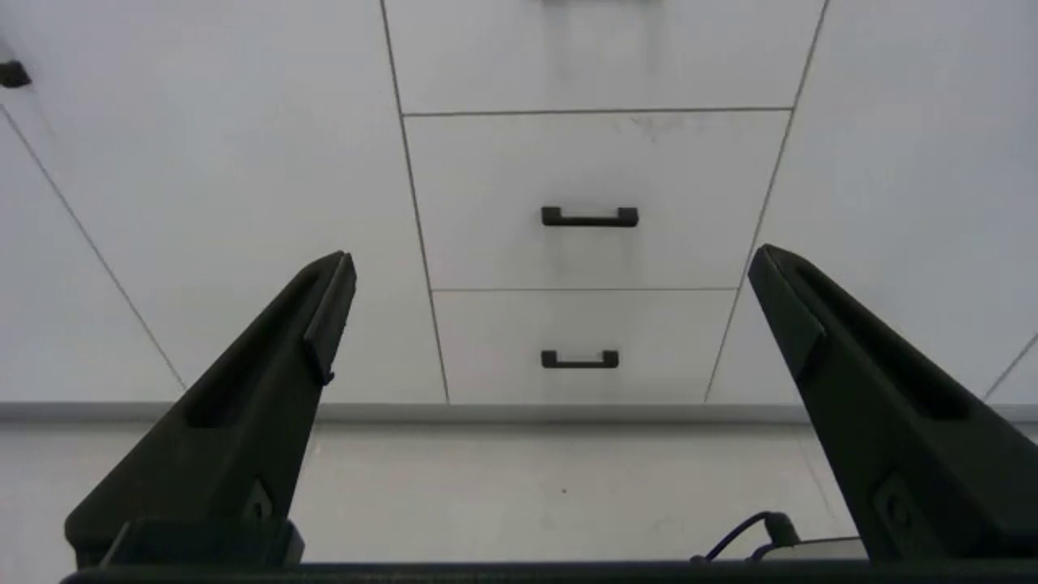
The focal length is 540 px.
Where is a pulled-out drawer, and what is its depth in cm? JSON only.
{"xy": [600, 347], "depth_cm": 71.6}
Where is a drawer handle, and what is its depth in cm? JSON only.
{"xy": [625, 219], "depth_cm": 57.1}
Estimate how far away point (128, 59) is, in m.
0.503
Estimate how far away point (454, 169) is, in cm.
55.7
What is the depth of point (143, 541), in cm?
6.4
